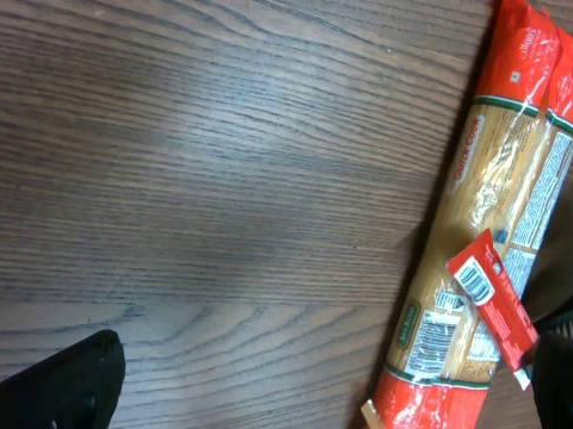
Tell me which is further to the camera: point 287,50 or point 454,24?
point 454,24

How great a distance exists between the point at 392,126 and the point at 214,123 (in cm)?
10.3

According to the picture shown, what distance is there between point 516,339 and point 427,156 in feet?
0.409

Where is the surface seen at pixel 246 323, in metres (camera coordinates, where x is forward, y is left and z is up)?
(0.230, 0.023, -0.064)

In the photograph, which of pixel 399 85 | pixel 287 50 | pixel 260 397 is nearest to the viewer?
pixel 287 50

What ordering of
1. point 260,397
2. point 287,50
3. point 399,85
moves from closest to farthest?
point 287,50
point 399,85
point 260,397

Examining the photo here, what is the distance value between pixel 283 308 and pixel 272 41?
0.490ft

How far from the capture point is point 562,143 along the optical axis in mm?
222

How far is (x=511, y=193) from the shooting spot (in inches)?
8.75

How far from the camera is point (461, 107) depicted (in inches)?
9.34

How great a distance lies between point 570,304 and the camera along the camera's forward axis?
0.869 ft

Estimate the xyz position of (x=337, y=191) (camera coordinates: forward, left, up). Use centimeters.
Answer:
(22.7, -3.0, 1.4)

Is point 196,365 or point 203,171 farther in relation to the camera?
point 196,365

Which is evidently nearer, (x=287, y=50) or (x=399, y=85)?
(x=287, y=50)

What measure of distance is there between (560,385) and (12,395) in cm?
10.3

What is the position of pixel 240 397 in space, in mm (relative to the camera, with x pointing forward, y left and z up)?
(240, 28, -112)

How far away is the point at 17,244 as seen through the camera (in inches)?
7.43

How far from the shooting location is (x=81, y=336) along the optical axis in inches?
8.13

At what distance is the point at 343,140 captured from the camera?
221mm

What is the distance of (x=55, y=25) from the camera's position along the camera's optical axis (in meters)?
0.174

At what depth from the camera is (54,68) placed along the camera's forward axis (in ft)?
0.581

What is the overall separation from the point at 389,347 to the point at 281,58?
19.2 cm

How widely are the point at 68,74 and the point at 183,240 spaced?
3.59 inches
